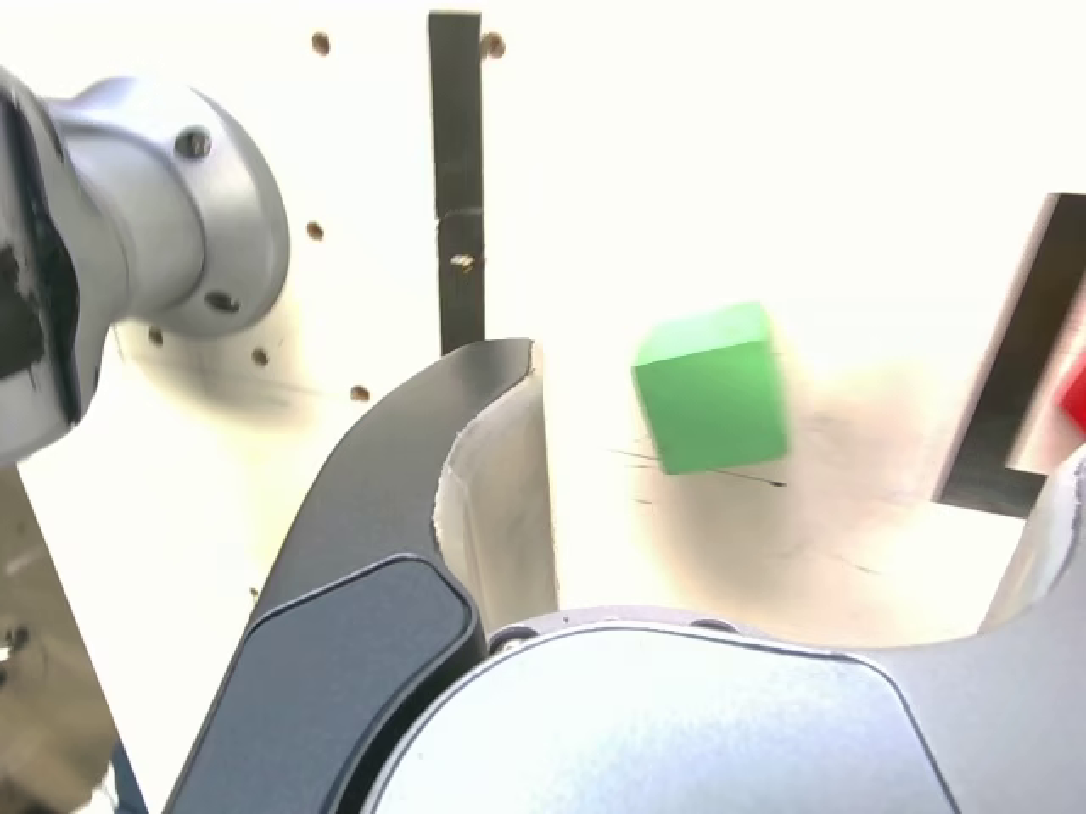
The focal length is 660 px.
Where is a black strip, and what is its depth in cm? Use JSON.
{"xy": [453, 33], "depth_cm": 21.4}
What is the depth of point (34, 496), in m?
0.40
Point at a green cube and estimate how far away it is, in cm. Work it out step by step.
Pixel: (706, 377)
Edge pixels: (641, 405), (779, 376)
Size in the image = sqrt((779 - 641)^2 + (405 - 376)^2) = 141 px
True size: about 4.2 cm
Distance from the camera = focal length * true size / size in the image = 660 * 4.2 / 141 = 19.7 cm
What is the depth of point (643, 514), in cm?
27.3
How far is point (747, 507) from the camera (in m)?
0.26
